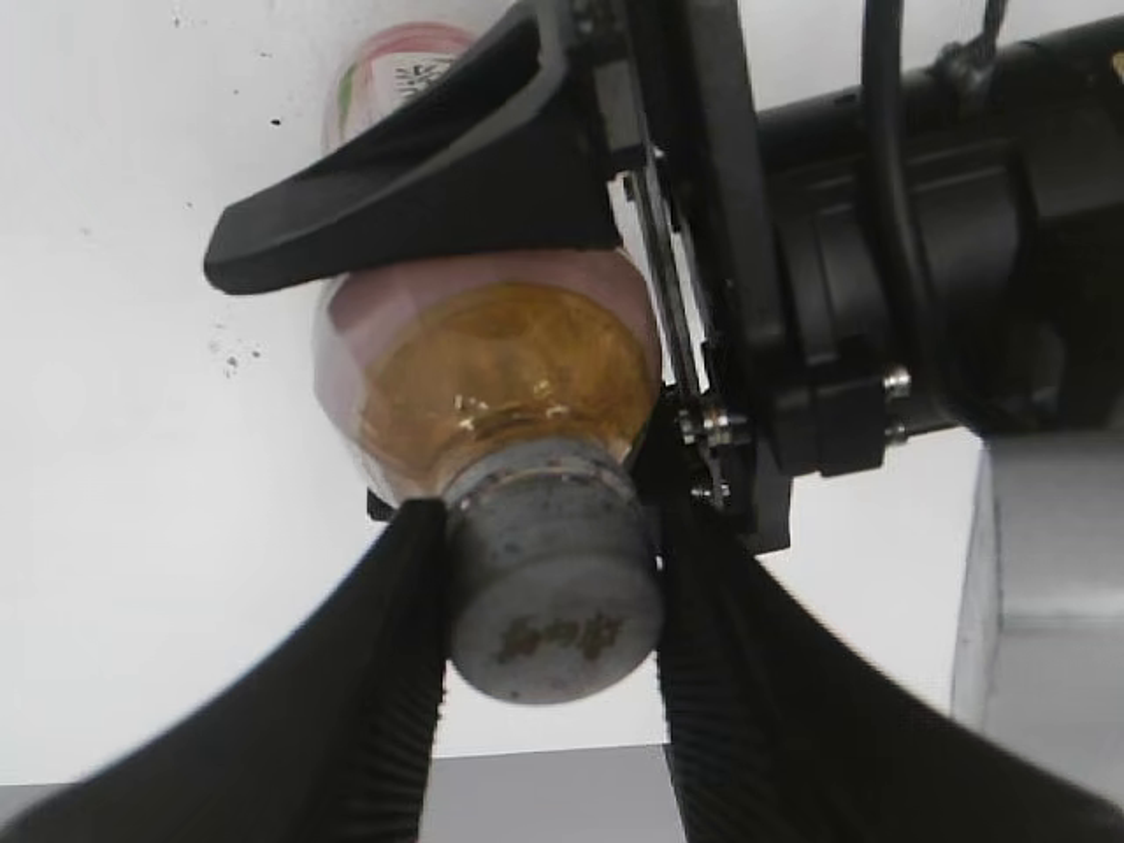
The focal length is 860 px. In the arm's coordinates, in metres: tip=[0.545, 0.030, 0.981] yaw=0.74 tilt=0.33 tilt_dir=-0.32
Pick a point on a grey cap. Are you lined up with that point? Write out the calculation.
Grey cap: at (547, 587)
Where the gripper would land: (557, 569)
Offset right in the picture ≈ -0.004 m
Offset up in the picture ≈ 0.009 m, ignoring height (the point only appears below the landing spot because of the viewpoint)
Picture right, in the arm's axes = (cos(yaw), sin(yaw)) = (cos(0.74), sin(0.74)) = (0.738, 0.674)
Picture up, in the arm's axes = (-sin(yaw), cos(yaw)) = (-0.674, 0.738)
Move = offset right * picture right + offset up * picture up = -0.004 * (0.738, 0.674) + 0.009 * (-0.674, 0.738) = (-0.009, 0.004) m
Goal = tip + move = (0.545, 0.030) + (-0.009, 0.004) = (0.536, 0.034) m
Length of the move = sqrt((-0.009)^2 + 0.004^2) = 0.010 m
Lined up (within 0.02 m)? 0.010 < 0.02, so yes
